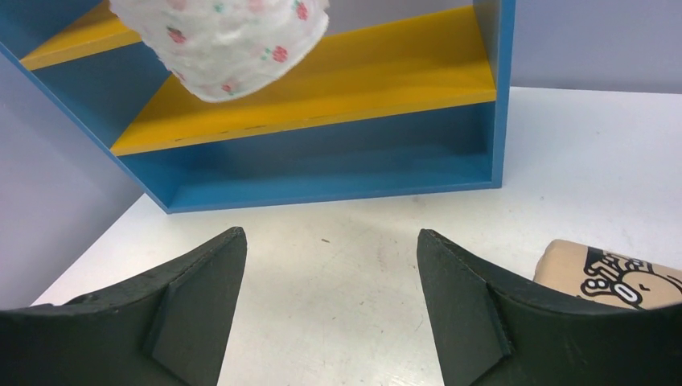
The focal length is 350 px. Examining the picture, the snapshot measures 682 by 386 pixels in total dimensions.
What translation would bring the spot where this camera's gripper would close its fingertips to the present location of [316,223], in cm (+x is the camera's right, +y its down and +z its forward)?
(-2.7, 2.3, 32.5)

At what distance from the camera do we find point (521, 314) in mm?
68

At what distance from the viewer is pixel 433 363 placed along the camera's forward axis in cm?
31.9

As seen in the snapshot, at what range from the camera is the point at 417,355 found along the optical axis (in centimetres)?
32.7

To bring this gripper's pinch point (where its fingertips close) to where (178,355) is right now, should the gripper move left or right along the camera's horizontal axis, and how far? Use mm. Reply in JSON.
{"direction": "left", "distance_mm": 37}

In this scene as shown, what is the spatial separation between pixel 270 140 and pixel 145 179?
0.209 meters

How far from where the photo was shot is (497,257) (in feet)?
1.214

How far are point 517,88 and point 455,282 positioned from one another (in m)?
0.533

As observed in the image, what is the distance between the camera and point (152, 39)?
201 mm

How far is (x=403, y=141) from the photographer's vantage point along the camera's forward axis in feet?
1.708

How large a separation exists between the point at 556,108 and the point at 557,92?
0.039m

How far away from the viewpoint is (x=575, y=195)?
0.392 metres

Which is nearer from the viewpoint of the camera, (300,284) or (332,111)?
(332,111)

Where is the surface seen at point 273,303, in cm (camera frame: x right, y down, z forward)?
(-7.6, 13.0, 40.9)

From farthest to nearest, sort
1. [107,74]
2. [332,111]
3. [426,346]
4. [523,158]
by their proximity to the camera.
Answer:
[107,74]
[523,158]
[332,111]
[426,346]

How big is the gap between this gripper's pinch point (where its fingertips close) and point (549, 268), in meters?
0.188

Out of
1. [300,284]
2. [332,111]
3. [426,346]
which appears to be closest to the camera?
[426,346]

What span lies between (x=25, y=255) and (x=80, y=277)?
0.099 metres

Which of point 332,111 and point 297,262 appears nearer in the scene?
point 332,111

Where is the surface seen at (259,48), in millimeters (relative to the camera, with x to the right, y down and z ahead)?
(-45, -83, 200)

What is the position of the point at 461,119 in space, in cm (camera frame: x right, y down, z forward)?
(18.2, -10.8, 51.6)

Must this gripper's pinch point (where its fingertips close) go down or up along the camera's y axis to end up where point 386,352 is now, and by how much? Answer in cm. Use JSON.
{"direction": "down", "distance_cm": 13.7}

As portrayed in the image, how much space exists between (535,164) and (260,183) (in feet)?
1.269

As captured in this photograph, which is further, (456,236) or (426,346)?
(456,236)

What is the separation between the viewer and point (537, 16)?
0.467 meters

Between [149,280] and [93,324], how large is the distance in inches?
1.29

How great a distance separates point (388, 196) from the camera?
46.9cm
